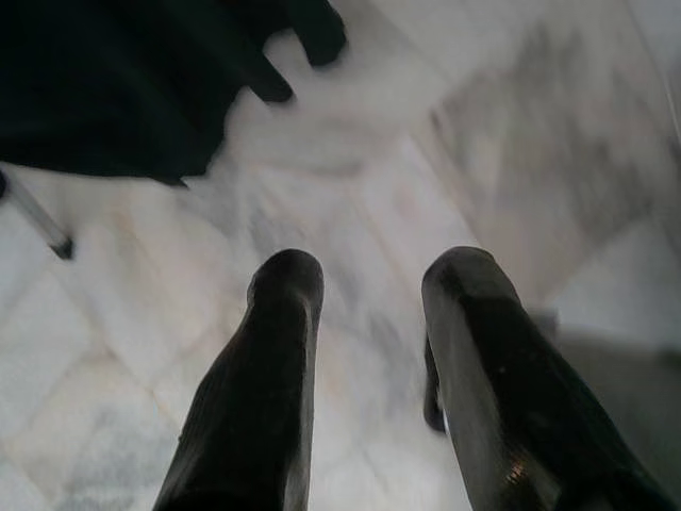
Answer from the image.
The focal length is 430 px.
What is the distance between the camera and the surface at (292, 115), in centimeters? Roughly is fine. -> Estimated at 59 cm.
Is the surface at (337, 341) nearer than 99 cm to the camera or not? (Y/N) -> Y
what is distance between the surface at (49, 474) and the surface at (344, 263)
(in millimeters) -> Just about 570 mm.
